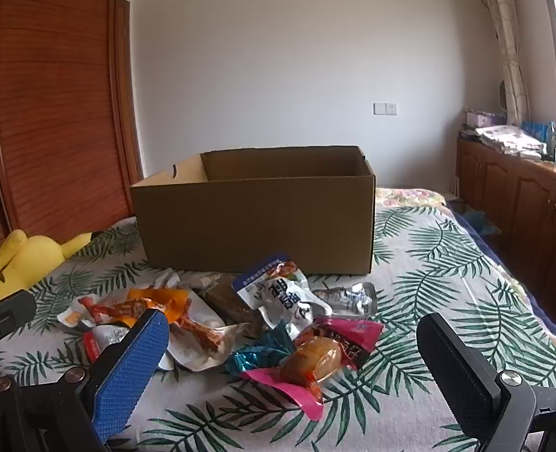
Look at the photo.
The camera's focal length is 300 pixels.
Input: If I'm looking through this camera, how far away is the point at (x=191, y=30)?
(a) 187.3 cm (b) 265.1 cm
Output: (a) 187.3 cm
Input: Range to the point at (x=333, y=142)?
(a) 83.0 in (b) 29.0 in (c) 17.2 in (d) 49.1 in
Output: (a) 83.0 in
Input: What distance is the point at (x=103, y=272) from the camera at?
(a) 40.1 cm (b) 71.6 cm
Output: (a) 40.1 cm
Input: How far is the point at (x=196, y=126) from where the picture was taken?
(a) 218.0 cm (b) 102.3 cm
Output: (a) 218.0 cm
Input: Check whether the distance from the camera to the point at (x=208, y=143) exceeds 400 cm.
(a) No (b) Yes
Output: (a) No
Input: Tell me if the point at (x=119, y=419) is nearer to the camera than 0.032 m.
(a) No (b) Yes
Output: (a) No
